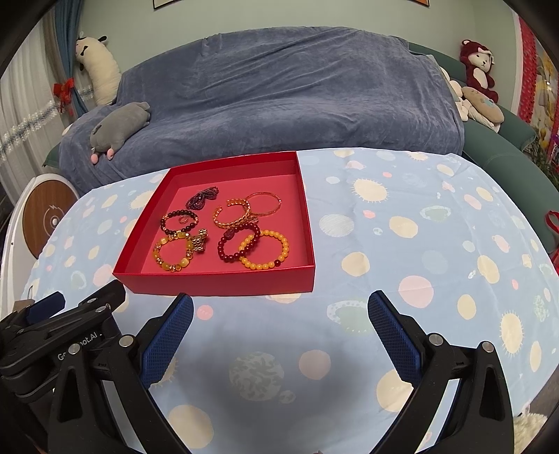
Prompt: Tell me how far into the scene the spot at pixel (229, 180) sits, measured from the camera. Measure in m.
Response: 0.389m

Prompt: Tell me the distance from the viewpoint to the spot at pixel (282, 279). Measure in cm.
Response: 20.5cm

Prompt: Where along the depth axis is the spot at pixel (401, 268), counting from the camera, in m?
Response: 0.235m

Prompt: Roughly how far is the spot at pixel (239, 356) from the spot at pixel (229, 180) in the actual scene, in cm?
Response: 30.6cm

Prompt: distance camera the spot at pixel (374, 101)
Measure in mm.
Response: 864mm

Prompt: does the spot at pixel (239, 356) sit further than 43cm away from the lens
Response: No

